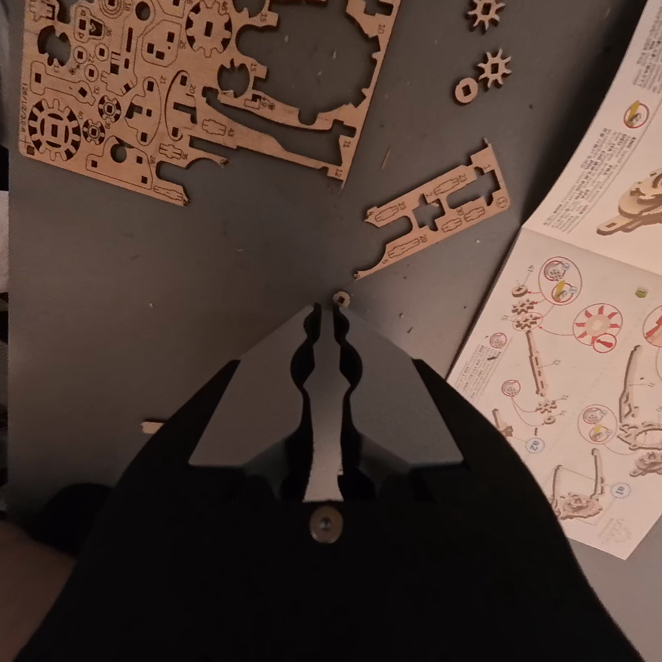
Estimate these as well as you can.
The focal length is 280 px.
Question: At what distance from the camera does the point at (580, 311) appear in inches?
Answer: 5.6 inches.

Question: At what distance from the camera does the point at (369, 236) appear in inches?
Answer: 5.8 inches.

Question: At what distance from the camera does the point at (84, 514) appear in inches?
Answer: 7.4 inches.

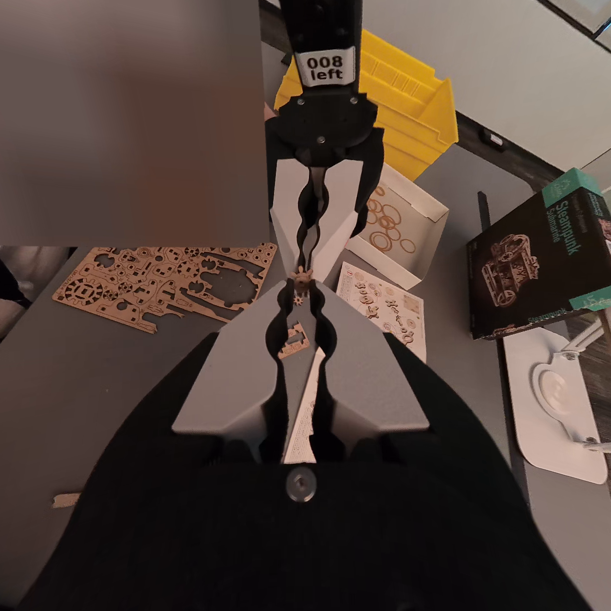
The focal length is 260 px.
Question: At what distance from the camera does the point at (500, 75) appear in inches?
Answer: 82.6 inches.

Question: At what distance from the camera does the point at (2, 556) appear in inches?
Answer: 7.2 inches.

Question: At what distance from the camera does the point at (605, 456) appear in inches?
Answer: 57.0 inches.

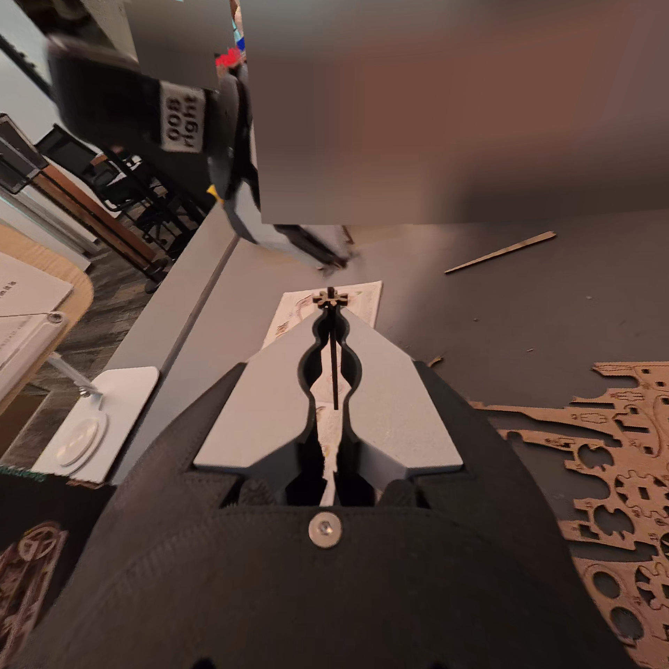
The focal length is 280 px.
Question: At what distance from the camera does the point at (574, 262) appear in inches?
Answer: 9.9 inches.

Question: At what distance from the camera does the point at (235, 493) appear in inches?
Answer: 2.4 inches.

Question: At what distance from the camera does the point at (629, 422) appear in inches?
Answer: 6.8 inches.

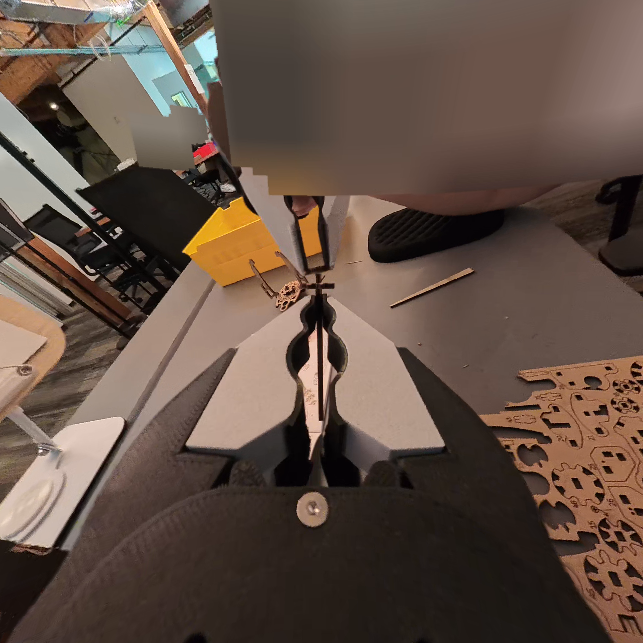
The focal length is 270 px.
Question: At what distance from the camera does the point at (132, 270) appear in inches?
Answer: 89.4 inches.

Question: At what distance from the camera does the point at (536, 284) appear in inches?
Answer: 10.8 inches.

Question: At what distance from the camera does the point at (65, 321) appear in inches?
Answer: 140.8 inches.

